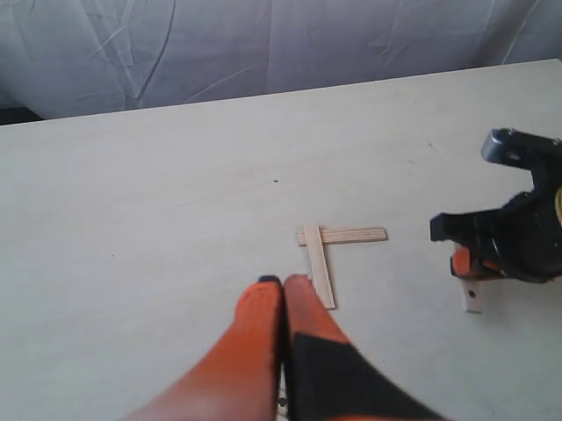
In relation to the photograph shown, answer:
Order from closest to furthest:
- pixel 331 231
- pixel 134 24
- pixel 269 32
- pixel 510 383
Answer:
pixel 510 383 → pixel 331 231 → pixel 134 24 → pixel 269 32

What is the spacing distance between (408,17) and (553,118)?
322 mm

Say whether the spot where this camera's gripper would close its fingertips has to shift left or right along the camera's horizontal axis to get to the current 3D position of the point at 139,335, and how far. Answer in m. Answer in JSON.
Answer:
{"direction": "left", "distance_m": 0.140}

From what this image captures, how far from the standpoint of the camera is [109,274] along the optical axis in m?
0.47

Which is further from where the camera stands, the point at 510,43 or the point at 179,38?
the point at 510,43

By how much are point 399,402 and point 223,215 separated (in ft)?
1.59

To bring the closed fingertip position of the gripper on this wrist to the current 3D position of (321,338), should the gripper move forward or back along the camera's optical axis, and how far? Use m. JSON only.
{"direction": "back", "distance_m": 0.036}

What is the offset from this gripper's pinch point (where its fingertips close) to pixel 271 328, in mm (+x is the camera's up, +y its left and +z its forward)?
(4, 3, -32)

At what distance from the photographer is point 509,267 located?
0.34 metres

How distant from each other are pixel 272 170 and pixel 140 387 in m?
0.32

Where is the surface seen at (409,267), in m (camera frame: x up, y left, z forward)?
(-0.091, -0.154, 0.515)

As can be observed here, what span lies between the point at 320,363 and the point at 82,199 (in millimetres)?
524

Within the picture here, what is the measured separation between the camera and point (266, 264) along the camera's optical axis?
0.50 metres

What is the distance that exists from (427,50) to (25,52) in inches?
29.76

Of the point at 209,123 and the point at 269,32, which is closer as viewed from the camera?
the point at 209,123

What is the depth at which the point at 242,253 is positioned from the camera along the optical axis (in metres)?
0.50

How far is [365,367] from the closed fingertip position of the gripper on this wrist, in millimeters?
47

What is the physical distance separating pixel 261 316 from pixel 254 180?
1.638 ft

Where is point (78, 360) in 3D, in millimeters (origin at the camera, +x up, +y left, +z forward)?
(-157, 187, 407)

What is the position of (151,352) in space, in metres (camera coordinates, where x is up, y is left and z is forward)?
(-0.154, 0.123, 0.418)

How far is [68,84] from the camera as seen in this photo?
0.76 m

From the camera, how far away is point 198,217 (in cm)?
53.5

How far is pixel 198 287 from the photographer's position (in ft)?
1.54

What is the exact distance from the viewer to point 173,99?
2.747ft

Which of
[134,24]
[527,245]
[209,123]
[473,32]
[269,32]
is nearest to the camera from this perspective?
[527,245]

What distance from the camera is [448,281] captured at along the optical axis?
1.668 ft

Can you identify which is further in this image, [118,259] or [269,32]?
[269,32]
